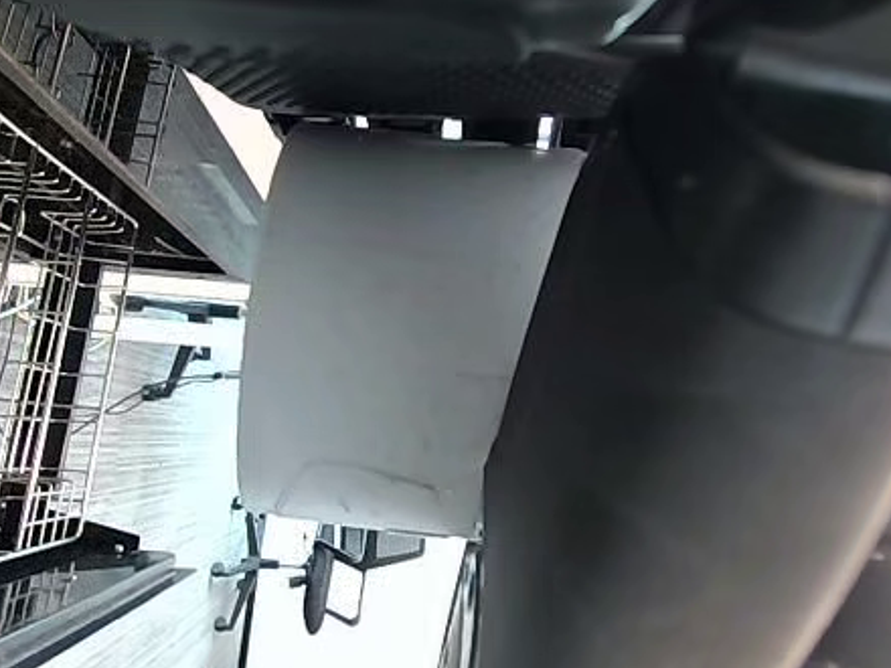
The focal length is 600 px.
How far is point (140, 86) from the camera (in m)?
0.308
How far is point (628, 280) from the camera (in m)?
0.055
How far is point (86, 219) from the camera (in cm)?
58.3
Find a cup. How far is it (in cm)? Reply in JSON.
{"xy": [385, 326], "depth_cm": 8.2}
